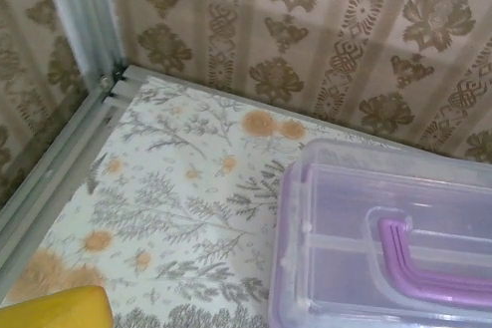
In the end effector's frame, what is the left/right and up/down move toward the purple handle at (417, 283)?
It's 7.8 cm right and 11.3 cm down.
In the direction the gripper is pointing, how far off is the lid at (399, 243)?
Approx. 15.1 cm.
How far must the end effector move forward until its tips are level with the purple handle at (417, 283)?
Something like 12.5 cm.
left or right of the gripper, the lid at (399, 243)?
Confirmed: right.
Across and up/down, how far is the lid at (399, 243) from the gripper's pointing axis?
Move the gripper 7.1 cm right and 10.0 cm down.
